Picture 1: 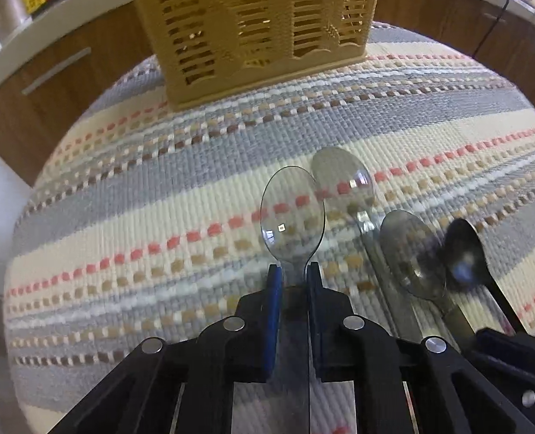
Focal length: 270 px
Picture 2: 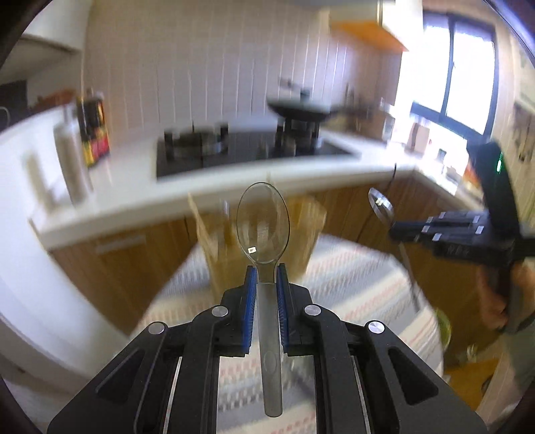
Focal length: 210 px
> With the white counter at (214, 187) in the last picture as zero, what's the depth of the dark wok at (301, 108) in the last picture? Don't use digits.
twenty-two centimetres
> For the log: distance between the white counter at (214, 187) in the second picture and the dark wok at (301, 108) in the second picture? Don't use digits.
forty-six centimetres
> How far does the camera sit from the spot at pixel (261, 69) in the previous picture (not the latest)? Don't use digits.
eighteen centimetres
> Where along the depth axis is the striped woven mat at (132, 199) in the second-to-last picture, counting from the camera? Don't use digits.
sixteen centimetres
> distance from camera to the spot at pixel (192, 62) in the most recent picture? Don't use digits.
sixty-five centimetres
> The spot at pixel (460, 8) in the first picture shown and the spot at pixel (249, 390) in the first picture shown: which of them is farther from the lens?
the spot at pixel (460, 8) in the first picture shown
